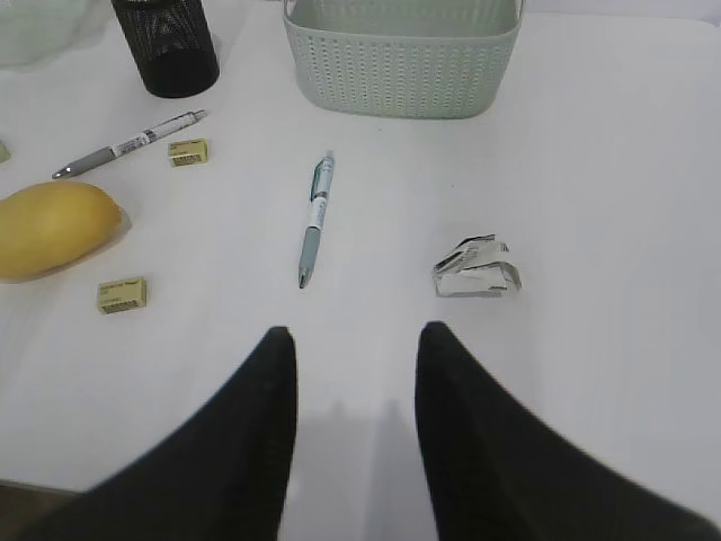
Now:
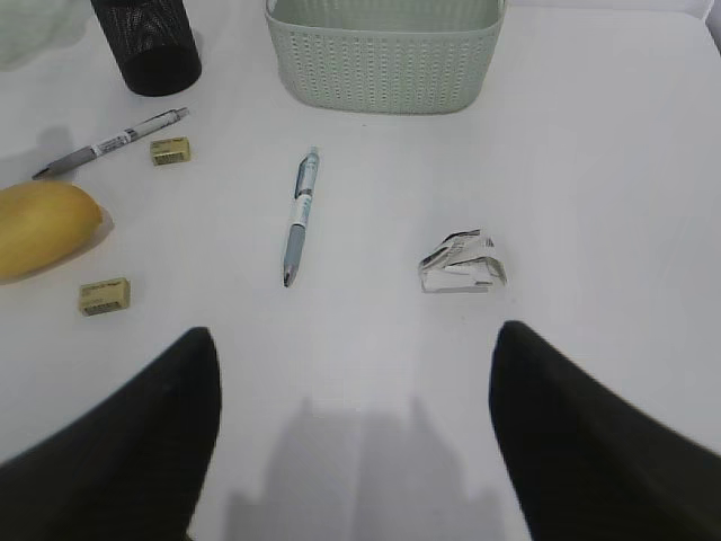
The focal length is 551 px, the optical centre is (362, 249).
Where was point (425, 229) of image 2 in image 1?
[439, 233]
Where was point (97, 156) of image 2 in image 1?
[116, 156]
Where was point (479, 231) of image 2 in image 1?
[494, 236]
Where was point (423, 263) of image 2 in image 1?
[437, 267]
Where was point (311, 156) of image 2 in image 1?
[327, 159]
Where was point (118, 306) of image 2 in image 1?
[136, 304]
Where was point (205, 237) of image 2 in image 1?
[221, 238]
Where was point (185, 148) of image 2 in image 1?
[202, 149]
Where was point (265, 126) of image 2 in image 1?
[281, 129]
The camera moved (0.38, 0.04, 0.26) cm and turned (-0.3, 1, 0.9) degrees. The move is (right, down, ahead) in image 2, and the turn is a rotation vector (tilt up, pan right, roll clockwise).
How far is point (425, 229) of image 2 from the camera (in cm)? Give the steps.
Same point in image 1: (439, 233)
Lens distortion: small
Corrected for the turn = (439, 233) rotated by (0.3, -1, -0.9) degrees = (429, 229)
Shift in x = 429 − 425 = 4 px, too small to triangulate
Estimated depth ≈ 42.9 cm
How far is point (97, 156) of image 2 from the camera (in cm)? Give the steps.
Same point in image 1: (116, 156)
Lens distortion: small
Corrected for the turn = (116, 156) rotated by (0.3, -1, -0.9) degrees = (103, 156)
Shift in x = 103 − 97 = 6 px, too small to triangulate
Estimated depth ≈ 48.8 cm
